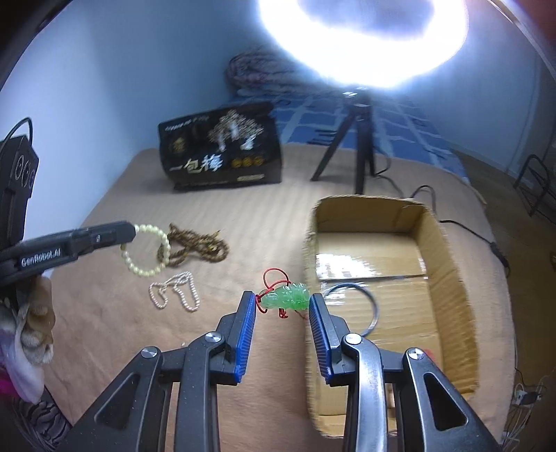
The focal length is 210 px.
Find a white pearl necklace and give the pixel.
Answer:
[175,290]

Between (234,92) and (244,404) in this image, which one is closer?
(244,404)

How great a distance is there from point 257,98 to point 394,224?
91.9cm

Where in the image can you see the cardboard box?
(448, 278)

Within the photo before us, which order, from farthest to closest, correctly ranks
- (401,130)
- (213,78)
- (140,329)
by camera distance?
1. (213,78)
2. (401,130)
3. (140,329)

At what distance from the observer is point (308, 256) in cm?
21.4

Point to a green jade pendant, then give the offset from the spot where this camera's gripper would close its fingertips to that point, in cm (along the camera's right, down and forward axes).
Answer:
(286, 296), offset (0.3, -0.5, -0.8)

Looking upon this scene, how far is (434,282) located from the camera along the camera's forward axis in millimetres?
222

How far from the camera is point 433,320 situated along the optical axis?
8.03 inches

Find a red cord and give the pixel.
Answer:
(274, 276)

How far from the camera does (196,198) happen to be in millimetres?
392

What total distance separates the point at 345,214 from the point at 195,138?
29.4 centimetres

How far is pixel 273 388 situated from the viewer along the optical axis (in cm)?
18.8

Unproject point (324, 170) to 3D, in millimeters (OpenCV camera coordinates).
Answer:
(90, -143, 410)

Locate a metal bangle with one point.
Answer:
[354,309]

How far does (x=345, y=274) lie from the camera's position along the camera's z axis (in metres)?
0.258

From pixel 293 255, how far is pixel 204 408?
253mm

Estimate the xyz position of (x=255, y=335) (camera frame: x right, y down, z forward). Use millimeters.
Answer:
(-28, 107, 228)

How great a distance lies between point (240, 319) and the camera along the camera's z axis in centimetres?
9.3

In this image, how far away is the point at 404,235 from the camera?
28.6 centimetres

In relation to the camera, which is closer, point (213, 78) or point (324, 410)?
point (324, 410)

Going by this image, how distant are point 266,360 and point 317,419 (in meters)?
0.099
